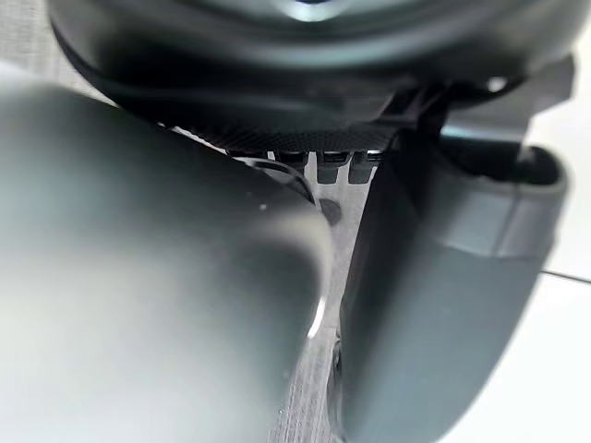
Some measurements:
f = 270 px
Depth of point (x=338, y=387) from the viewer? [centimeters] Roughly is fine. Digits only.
8
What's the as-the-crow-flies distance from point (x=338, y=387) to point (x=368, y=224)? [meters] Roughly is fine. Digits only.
0.05
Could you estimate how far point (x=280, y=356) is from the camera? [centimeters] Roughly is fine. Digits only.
8
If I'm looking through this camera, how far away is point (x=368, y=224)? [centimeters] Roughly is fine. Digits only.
7
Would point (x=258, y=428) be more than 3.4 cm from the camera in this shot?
Yes
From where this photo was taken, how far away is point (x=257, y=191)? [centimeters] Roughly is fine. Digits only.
9
